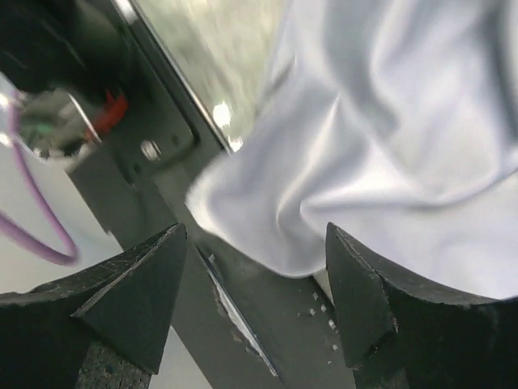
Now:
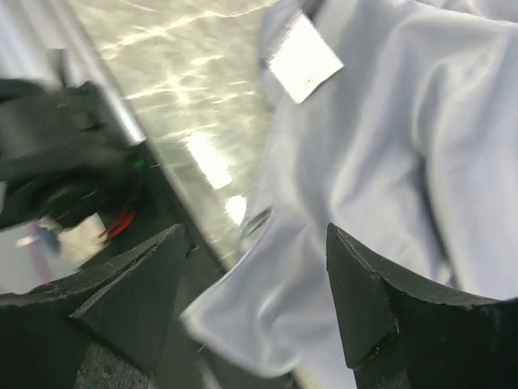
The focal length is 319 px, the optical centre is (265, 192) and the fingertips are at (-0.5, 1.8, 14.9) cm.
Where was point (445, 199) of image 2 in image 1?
out of view
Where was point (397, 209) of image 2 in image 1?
[459, 73]
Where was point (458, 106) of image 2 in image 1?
out of view
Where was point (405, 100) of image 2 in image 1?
out of view
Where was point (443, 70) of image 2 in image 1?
out of view
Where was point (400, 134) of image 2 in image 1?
out of view
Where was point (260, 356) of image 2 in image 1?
[279, 259]
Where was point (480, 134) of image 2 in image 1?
out of view
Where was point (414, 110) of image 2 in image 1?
out of view
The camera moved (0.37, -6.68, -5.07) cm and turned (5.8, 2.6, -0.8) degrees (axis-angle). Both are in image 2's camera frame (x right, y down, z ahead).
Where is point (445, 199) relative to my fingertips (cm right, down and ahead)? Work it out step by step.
Same point in image 1: out of view, so can't triangulate
Depth by eye ≈ 26.4 cm
Right of the camera = (x - centre x) × depth / focal length = (445 - 265) × 26.4 / 319 = 14.9 cm
Down from the camera = (y - centre y) × depth / focal length = (199 - 192) × 26.4 / 319 = 0.6 cm
From the fingertips = (right, down, depth) - fingertips = (14.9, 0.6, 26.4) - (-0.5, 1.8, 14.9) = (15.4, -1.2, 11.5) cm
Between the fingers? no
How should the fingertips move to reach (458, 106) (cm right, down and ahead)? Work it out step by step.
Same point in image 1: out of view, so can't triangulate
Depth by eye ≈ 24.0 cm
Right of the camera ≈ 14.7 cm
Down from the camera ≈ -6.6 cm
From the fingertips = (right, down, depth) - fingertips = (14.7, -6.6, 24.0) - (-0.5, 1.8, 14.9) = (15.2, -8.4, 9.1) cm
Between the fingers? no
